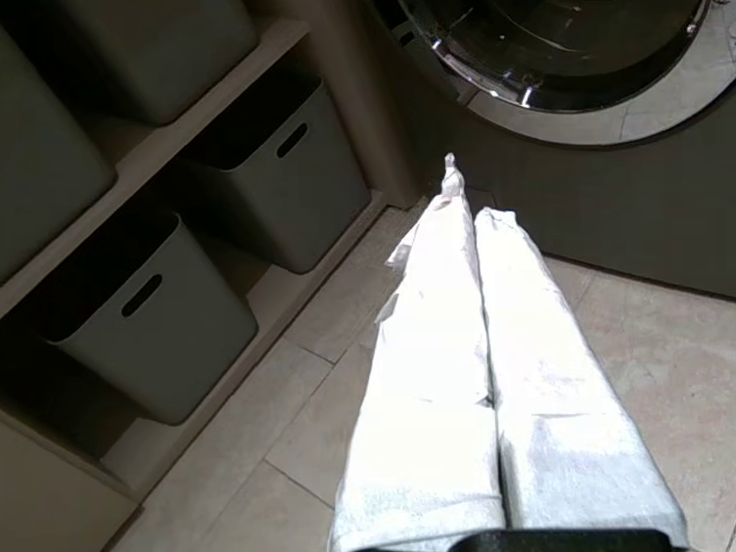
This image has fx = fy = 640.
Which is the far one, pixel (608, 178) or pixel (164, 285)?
pixel (164, 285)

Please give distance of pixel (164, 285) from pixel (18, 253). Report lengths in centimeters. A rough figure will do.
23

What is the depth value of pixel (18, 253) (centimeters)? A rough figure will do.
89

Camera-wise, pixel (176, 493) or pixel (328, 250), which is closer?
pixel (176, 493)

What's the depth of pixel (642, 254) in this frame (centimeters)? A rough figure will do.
101

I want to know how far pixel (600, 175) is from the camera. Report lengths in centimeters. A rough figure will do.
92

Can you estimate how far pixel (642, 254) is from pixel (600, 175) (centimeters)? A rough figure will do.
18

